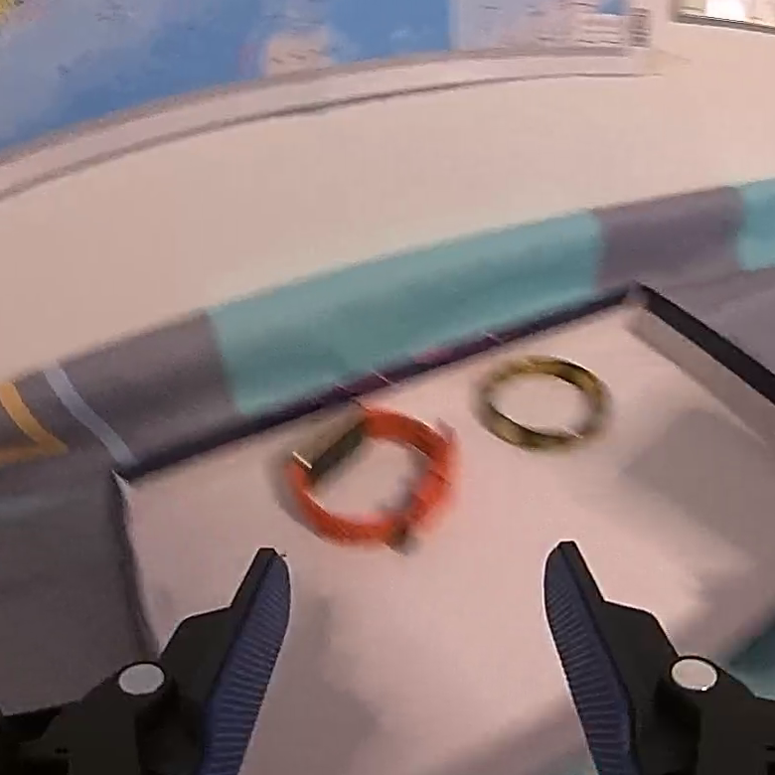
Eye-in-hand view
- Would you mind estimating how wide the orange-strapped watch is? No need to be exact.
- 0.07 m
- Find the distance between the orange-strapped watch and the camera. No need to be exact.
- 0.26 m
